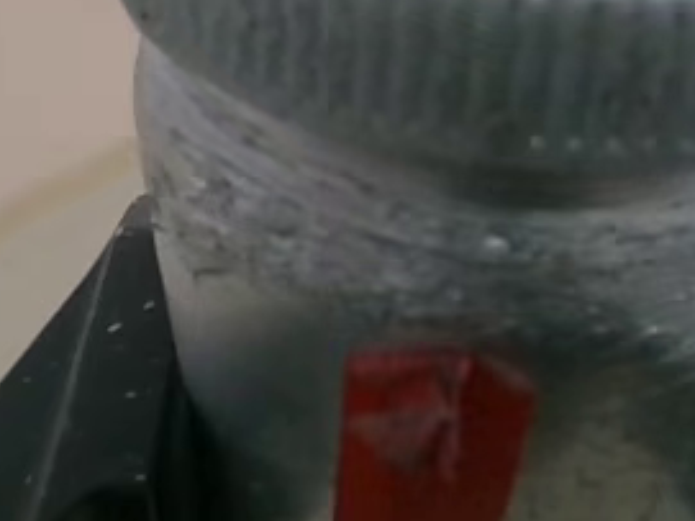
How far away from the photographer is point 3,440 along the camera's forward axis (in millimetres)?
63

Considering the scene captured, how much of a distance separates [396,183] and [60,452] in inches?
1.05

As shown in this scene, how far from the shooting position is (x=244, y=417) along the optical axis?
0.062m

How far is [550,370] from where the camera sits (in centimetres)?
5.5

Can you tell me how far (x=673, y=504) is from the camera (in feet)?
0.202

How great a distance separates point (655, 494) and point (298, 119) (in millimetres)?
30

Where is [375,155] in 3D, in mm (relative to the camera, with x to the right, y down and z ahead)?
(1, -5, 52)

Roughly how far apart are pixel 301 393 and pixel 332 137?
0.052ft

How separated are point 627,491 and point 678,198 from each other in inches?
0.71

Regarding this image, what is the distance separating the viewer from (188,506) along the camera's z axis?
6.6 cm

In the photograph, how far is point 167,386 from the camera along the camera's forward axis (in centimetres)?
6.6

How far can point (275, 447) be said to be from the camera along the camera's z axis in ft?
0.203

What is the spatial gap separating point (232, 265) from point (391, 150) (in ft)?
0.040

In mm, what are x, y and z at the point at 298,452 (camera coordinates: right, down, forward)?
(-3, 11, 61)

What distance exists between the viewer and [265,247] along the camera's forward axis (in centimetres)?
5.6

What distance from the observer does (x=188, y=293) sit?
0.061m

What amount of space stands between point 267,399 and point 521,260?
1.8cm

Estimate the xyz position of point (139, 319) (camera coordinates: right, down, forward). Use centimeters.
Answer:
(-1.4, 0.4, 7.0)
